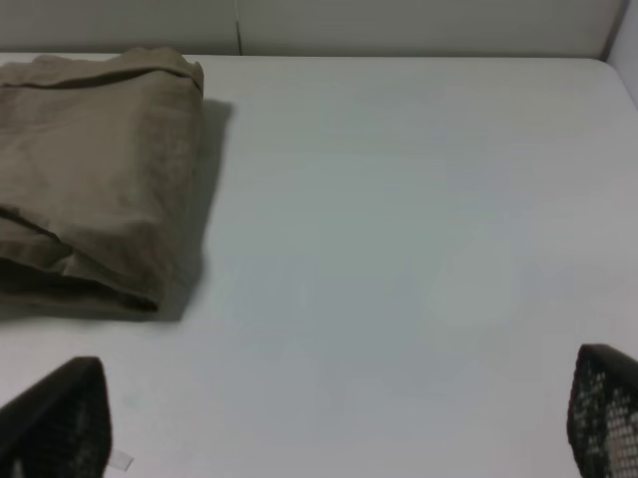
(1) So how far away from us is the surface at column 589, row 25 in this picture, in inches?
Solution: 25.5
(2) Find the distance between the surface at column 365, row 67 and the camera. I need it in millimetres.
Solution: 651
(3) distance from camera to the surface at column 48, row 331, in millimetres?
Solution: 426
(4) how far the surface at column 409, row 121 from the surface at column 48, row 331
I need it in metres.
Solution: 0.366
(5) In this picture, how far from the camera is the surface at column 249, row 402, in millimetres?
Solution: 392
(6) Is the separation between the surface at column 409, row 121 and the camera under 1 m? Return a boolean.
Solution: True
